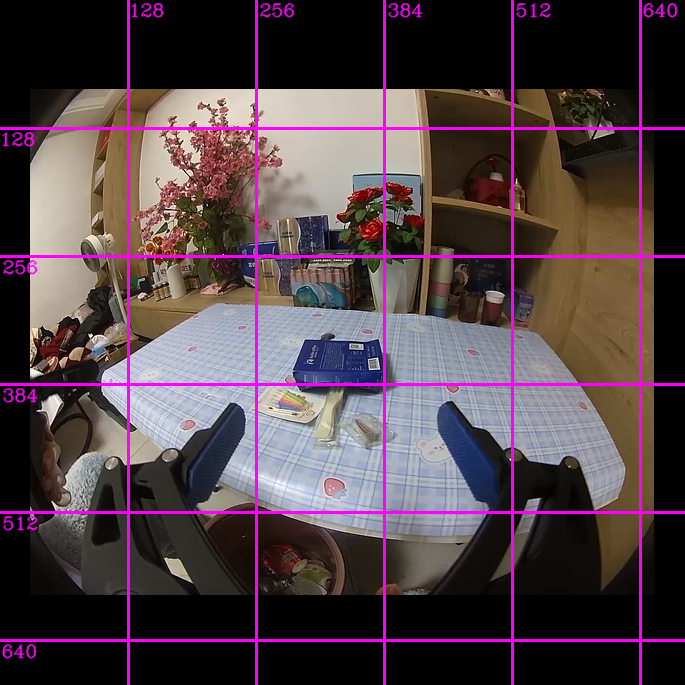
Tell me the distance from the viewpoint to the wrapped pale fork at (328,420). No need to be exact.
It's about 13 in away.
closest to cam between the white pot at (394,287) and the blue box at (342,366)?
The blue box is closest.
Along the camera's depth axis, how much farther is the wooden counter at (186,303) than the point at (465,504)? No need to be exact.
The wooden counter at (186,303) sits 33 in further back.
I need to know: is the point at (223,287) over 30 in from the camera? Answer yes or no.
Yes.
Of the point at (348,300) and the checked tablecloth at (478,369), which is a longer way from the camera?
the point at (348,300)
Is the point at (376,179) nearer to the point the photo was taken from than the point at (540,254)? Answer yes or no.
No.
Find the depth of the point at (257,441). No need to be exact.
The camera is 12 in from the point at (257,441).
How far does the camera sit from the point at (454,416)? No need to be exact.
I'd estimate 4 in.
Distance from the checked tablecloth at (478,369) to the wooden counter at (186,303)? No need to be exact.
Close to 50 in.
